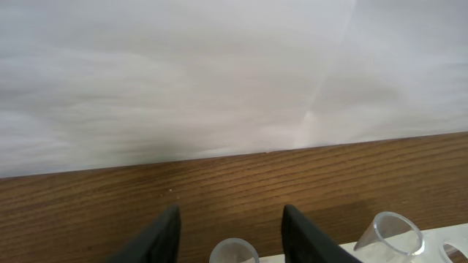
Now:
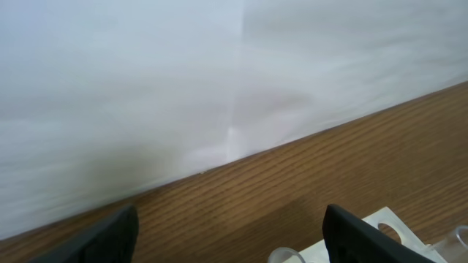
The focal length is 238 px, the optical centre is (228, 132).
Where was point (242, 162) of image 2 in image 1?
[309, 151]
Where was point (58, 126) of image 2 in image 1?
[157, 71]
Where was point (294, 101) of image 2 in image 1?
[381, 96]
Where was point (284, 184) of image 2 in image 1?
[353, 182]
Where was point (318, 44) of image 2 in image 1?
[429, 34]
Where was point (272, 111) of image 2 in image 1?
[355, 102]
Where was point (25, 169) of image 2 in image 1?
[121, 107]
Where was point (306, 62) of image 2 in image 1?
[409, 53]
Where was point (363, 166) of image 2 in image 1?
[451, 185]
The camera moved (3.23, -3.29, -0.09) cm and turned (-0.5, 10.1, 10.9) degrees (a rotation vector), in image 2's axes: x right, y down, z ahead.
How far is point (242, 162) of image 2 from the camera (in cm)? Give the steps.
Match in image 1: (309, 151)
Lens distortion: small
Corrected for the turn = (309, 151) rotated by (0.5, -10.1, -10.9) degrees = (266, 137)
Disparity in y = 137 − 162 = -25 px
Pixels from centre = 137 − 132 = 5 px
Depth = (focal length × move down − pixels from centre × move ahead) ÷ disparity = (238 × (-3.29) − 5 × (-0.09)) ÷ (-25) = (-783.02 − (-0.45)) ÷ (-25) = -782.57 ÷ (-25) = 31.3 cm
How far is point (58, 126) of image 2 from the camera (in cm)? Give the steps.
Match in image 1: (157, 71)
Lens distortion: small
Corrected for the turn = (157, 71) rotated by (0.5, -10.1, -10.9) degrees = (97, 84)
Disparity in y = 84 − 126 = -42 px
Pixels from centre = 84 − 132 = -48 px
Depth = (focal length × move down − pixels from centre × move ahead) ÷ disparity = (238 × (-3.29) − (-48) × (-0.09)) ÷ (-42) = (-783.02 − 4.32) ÷ (-42) = -787.34 ÷ (-42) = 18.7 cm
